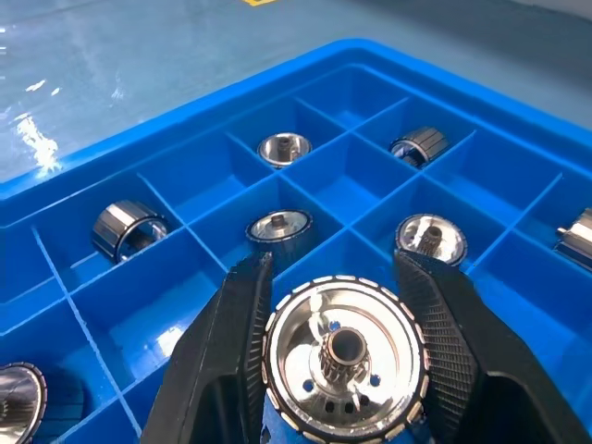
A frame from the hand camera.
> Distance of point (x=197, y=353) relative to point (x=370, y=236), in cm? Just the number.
13.7
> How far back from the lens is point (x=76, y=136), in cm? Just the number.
29.9
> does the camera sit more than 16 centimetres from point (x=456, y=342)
No.
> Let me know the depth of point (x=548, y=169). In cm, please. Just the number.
18.7
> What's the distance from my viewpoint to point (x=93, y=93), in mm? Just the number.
342
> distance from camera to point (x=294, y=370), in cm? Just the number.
7.7
